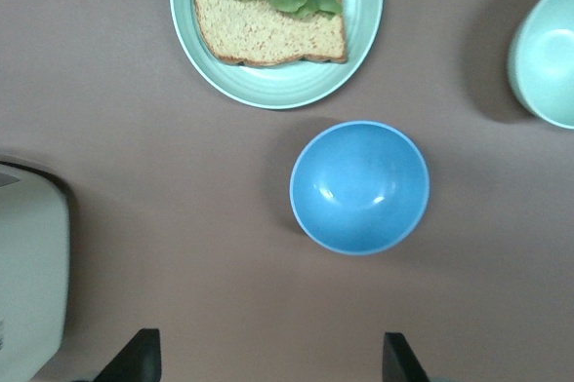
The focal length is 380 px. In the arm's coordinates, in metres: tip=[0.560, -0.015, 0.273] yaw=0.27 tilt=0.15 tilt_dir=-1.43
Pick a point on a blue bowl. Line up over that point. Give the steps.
Blue bowl: pixel (358, 191)
Spot straight below the gripper: (291, 206)
Error right in the image ~ 0.074 m
Error up in the image ~ 0.019 m
Image right, in the arm's axes = (cos(yaw), sin(yaw)) = (cos(0.27), sin(0.27)) = (0.964, 0.267)
Image up, in the arm's axes = (-sin(yaw), cos(yaw)) = (-0.267, 0.964)
Move = error right * image right + error up * image up = 0.074 * (0.964, 0.267) + 0.019 * (-0.267, 0.964) = (0.066, 0.038) m
New position = tip + move = (0.560, -0.015) + (0.066, 0.038) = (0.626, 0.023) m
Distance to move = sqrt(0.066**2 + 0.038**2) = 0.076 m
Lined up to begin with (within 0.02 m)? 0.076 >= 0.02, so no
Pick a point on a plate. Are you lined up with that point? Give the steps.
Plate: pixel (300, 83)
Spot straight below the gripper: (291, 206)
Error right in the image ~ 0.012 m
Error up in the image ~ 0.133 m
Image right, in the arm's axes = (cos(yaw), sin(yaw)) = (cos(0.27), sin(0.27)) = (0.964, 0.267)
Image up, in the arm's axes = (-sin(yaw), cos(yaw)) = (-0.267, 0.964)
Move = error right * image right + error up * image up = 0.012 * (0.964, 0.267) + 0.133 * (-0.267, 0.964) = (-0.024, 0.131) m
New position = tip + move = (0.560, -0.015) + (-0.024, 0.131) = (0.536, 0.116) m
Distance to move = sqrt((-0.024)**2 + 0.131**2) = 0.133 m
Lined up (within 0.02 m)? 0.133 >= 0.02, so no
